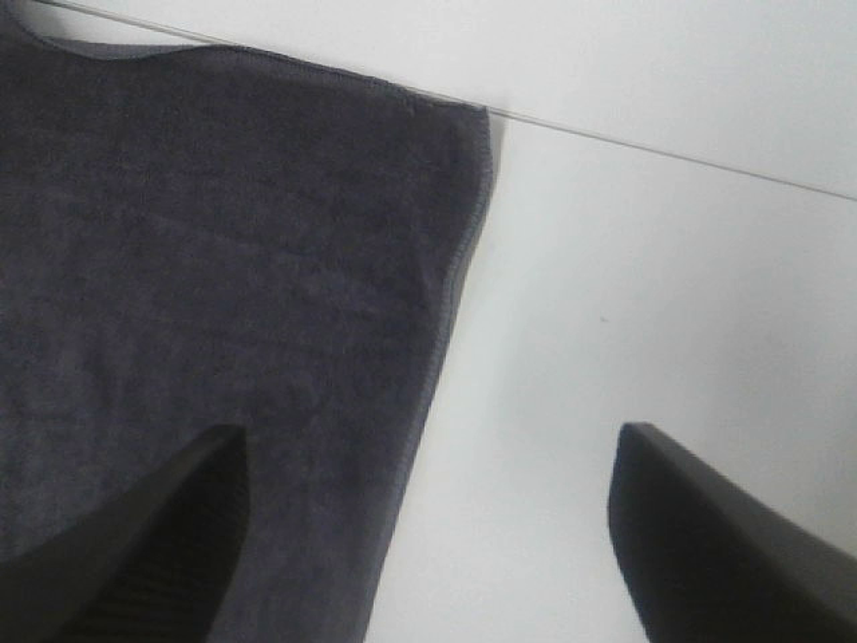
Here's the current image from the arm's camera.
Does the dark charcoal towel located at (239,228) sit on the left-hand side of the gripper in this picture? Write 1 for yes and 0 for no.
1
